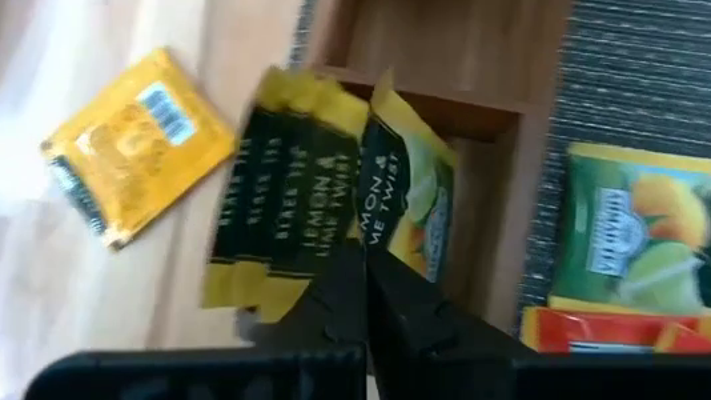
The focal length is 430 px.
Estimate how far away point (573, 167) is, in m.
0.167
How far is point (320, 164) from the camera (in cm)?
12.1
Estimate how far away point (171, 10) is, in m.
0.204
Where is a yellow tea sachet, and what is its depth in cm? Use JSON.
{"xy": [145, 140], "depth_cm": 19.1}
